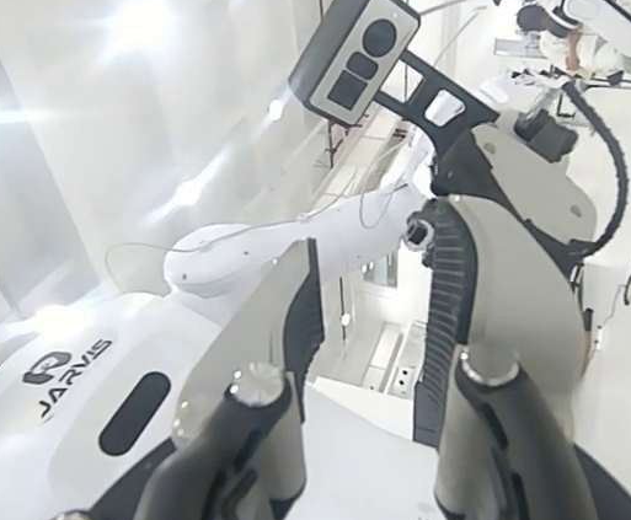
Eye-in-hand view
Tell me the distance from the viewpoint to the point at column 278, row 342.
0.102 metres

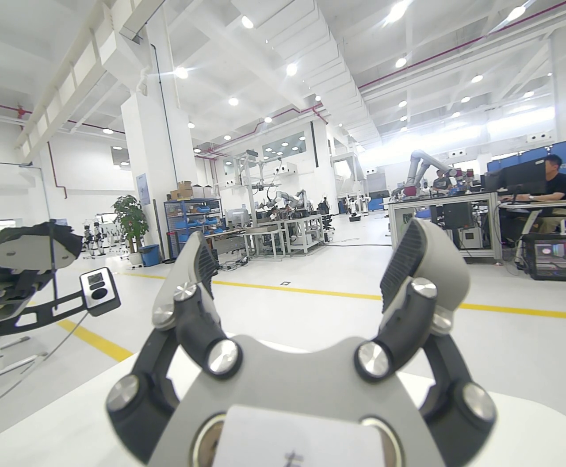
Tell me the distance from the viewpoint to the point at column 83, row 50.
4.267 metres

